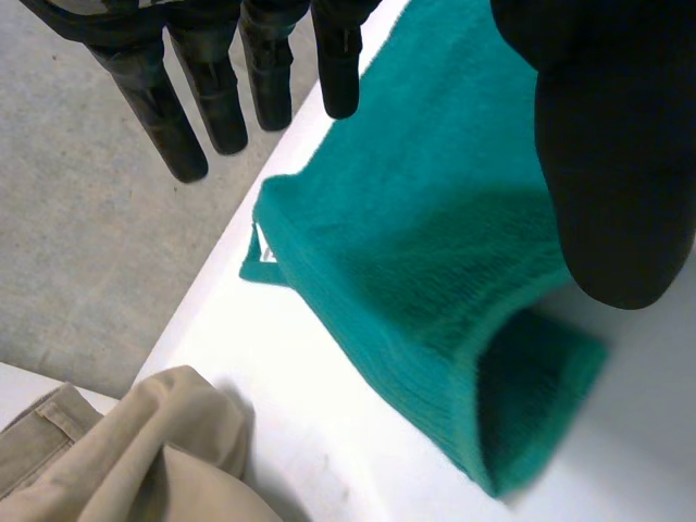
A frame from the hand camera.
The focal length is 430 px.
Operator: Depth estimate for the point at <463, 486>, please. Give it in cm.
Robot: 15.0
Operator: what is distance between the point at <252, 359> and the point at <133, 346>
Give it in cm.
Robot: 47.0
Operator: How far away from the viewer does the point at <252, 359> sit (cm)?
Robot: 34.6
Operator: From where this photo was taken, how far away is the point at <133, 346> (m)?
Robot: 0.714
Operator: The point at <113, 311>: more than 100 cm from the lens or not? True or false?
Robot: false
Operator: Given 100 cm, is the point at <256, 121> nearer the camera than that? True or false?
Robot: true
